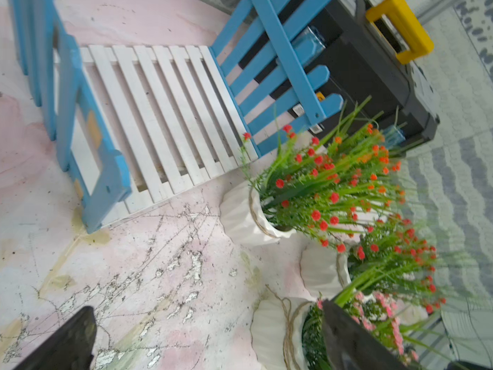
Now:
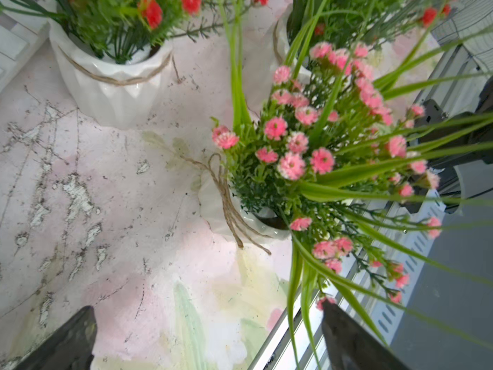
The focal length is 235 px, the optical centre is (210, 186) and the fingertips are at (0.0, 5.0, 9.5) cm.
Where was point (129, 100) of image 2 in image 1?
[259, 239]
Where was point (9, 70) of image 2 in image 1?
[205, 181]
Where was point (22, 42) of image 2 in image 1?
[218, 172]
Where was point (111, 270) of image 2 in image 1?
[189, 329]
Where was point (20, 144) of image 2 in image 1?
[185, 218]
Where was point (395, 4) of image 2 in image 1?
[412, 285]
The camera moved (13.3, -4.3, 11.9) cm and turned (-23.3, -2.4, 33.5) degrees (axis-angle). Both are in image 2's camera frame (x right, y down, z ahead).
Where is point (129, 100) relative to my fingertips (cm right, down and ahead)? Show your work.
Match in image 1: (259, 239)
Lens distortion: small
Corrected for the turn = (259, 239) rotated by (23.3, 2.4, -33.5) degrees = (264, 107)
Disparity in x = 264 − 129 = 135 px
Pixels from centre = 264 − 210 = 54 px
Depth = (focal length × move right − pixels from centre × move ahead) ÷ disparity = (235 × 13.3 − 54 × 11.9) ÷ 135 = (3125.5 − 642.6) ÷ 135 = 2482.9 ÷ 135 = 18.4 cm
Right of the camera ≈ -6.3 cm
Down from the camera ≈ -6.3 cm
From the fingertips = (right, down, depth) − fingertips = (-6.3, -6.3, 18.4) − (0.0, 5.0, 9.5) = (-6.3, -11.3, 8.9) cm
If I closed now, would that point be between the fingertips? no
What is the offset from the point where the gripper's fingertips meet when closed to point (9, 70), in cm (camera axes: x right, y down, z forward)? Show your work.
Match in image 1: (205, 181)
Lens distortion: small
Corrected for the turn = (205, 181) rotated by (23.3, 2.4, -33.5) degrees = (183, 86)
Disparity in x = 183 − 9 = 174 px
Pixels from centre = 183 − 210 = -27 px
Depth = (focal length × move right − pixels from centre × move ahead) ÷ disparity = (235 × 13.3 − (-27) × 11.9) ÷ 174 = (3125.5 − (-321.3)) ÷ 174 = 3446.8 ÷ 174 = 19.8 cm
Right of the camera ≈ -16.9 cm
Down from the camera ≈ -9.1 cm
From the fingertips = (right, down, depth) − fingertips = (-16.9, -9.1, 19.8) − (0.0, 5.0, 9.5) = (-16.9, -14.1, 10.3) cm
If I closed now, would that point be between the fingertips? no
